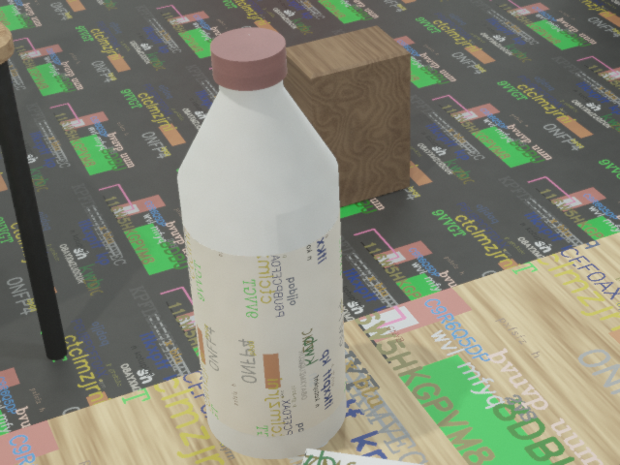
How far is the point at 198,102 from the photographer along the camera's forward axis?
85.29 inches

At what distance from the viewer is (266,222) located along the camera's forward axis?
49.1 centimetres

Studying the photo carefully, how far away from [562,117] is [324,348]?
63.02 inches

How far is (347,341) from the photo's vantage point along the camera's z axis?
63.5 cm

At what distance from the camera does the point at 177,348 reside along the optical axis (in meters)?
1.616

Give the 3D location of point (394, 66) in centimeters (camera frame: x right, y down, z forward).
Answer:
(12.3, -24.2, 177.2)

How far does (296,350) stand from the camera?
53.3cm

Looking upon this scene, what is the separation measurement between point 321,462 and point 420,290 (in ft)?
3.995

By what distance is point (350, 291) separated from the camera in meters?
1.701

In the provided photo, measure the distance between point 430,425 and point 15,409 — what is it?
1051mm

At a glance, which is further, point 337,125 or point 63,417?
point 337,125

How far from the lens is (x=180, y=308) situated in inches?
66.33

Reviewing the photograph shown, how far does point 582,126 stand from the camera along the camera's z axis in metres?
2.041

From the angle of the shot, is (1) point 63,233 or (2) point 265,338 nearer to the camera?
(2) point 265,338

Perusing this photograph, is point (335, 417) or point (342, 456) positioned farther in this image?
point (335, 417)

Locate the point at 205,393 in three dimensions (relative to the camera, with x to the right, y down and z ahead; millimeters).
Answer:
(-49, 76, 573)

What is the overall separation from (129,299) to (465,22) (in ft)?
3.323
